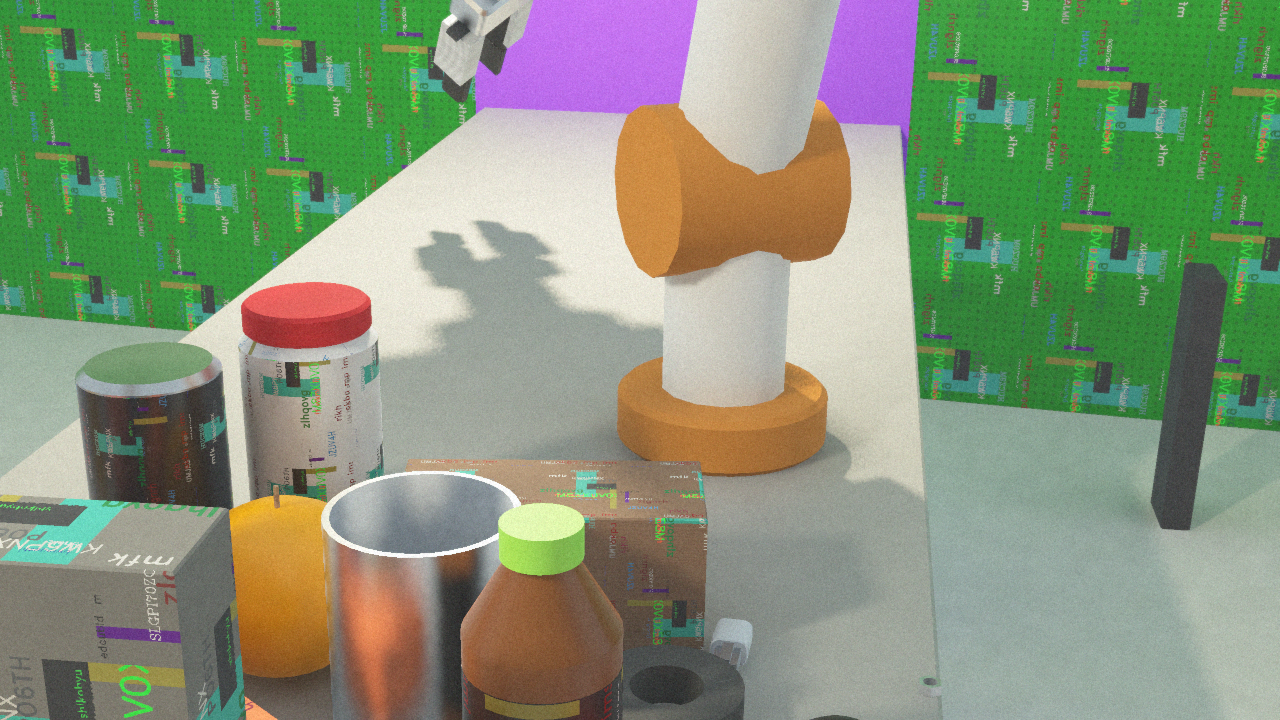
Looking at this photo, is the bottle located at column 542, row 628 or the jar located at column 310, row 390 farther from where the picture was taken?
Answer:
jar
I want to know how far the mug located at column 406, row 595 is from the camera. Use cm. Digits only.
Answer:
58.3
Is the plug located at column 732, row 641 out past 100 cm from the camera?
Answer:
No.
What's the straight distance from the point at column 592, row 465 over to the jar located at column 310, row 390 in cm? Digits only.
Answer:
13.8
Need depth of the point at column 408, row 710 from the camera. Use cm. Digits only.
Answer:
60.1
